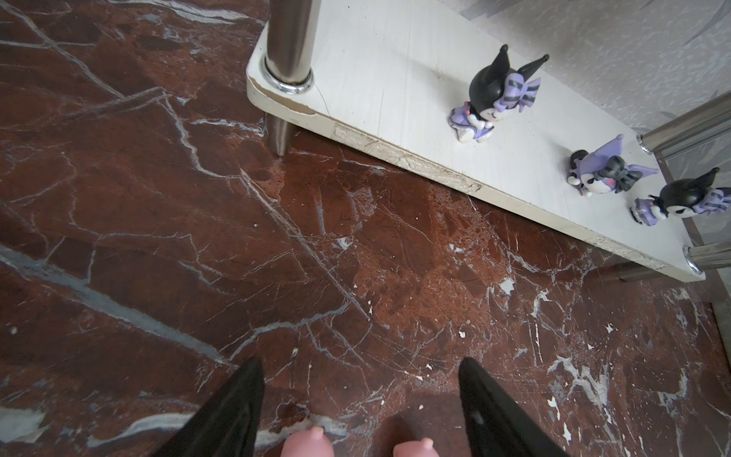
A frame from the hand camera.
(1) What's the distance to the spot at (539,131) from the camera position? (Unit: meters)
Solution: 0.252 meters
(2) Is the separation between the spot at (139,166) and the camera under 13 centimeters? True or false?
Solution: false
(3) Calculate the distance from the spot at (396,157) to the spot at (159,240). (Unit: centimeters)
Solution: 15.7 centimeters
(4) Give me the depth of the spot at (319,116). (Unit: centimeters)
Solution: 15.5 centimeters
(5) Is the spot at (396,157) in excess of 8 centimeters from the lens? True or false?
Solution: true
